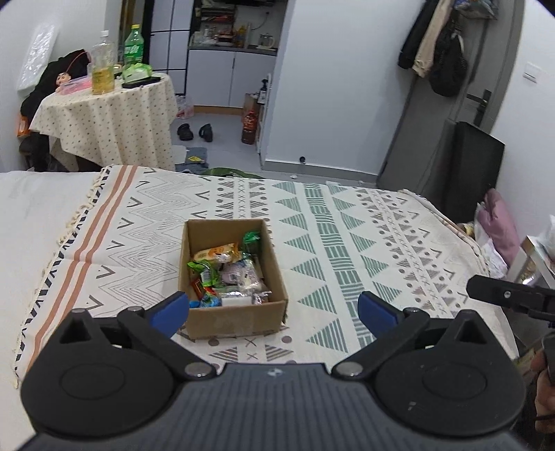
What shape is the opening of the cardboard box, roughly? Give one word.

Rectangular

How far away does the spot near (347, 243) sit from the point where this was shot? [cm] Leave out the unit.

64

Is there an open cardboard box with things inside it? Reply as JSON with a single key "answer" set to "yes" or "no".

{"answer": "yes"}

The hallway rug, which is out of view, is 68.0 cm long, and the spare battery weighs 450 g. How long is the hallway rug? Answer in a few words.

68.0 cm

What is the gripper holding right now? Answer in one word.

Nothing

